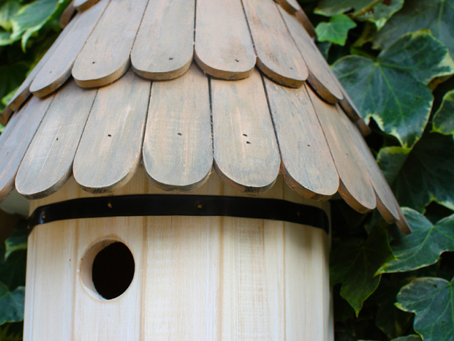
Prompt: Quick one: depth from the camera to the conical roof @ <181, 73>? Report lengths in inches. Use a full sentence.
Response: The range from the camera to the conical roof @ <181, 73> is 18.3in.

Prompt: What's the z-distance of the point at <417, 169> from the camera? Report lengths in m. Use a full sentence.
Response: The point at <417, 169> is at a depth of 0.589m.

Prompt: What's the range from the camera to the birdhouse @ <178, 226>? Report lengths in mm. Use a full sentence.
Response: The birdhouse @ <178, 226> appears at a camera distance of 462mm.

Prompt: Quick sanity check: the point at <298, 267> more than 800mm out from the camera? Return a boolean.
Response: False

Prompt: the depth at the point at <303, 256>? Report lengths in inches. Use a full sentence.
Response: The range from the camera to the point at <303, 256> is 19.3in.

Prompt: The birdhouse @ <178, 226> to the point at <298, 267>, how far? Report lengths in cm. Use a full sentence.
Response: The birdhouse @ <178, 226> and the point at <298, 267> sit about 7.9cm from each other.

